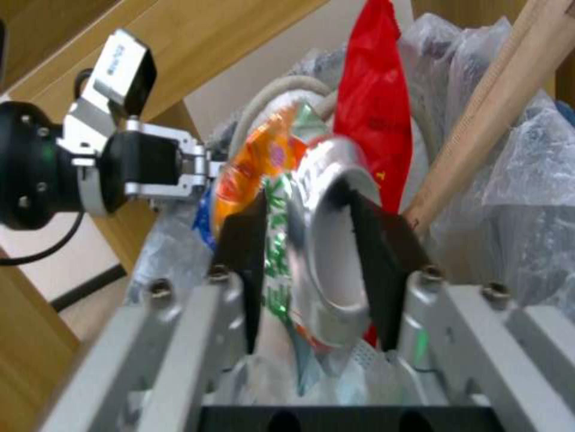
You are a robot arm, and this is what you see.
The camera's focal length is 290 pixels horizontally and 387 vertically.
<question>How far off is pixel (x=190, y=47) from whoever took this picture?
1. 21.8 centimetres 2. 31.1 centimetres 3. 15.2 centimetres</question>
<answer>2</answer>
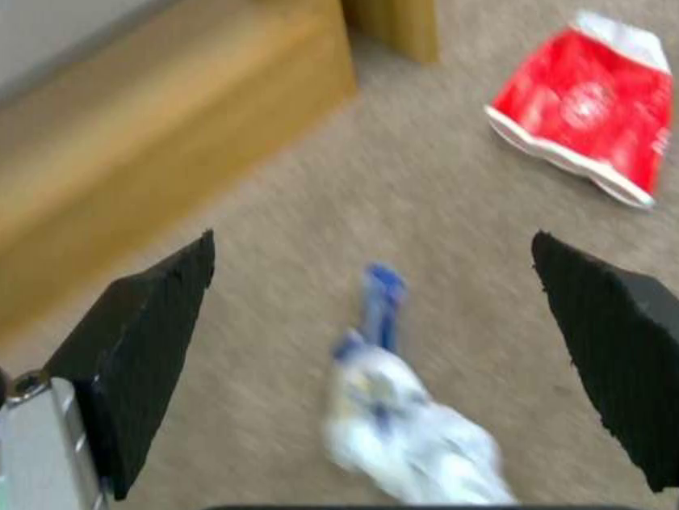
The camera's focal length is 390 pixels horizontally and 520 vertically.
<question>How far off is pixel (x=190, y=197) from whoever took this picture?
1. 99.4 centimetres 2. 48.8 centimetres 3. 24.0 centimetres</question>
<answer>2</answer>
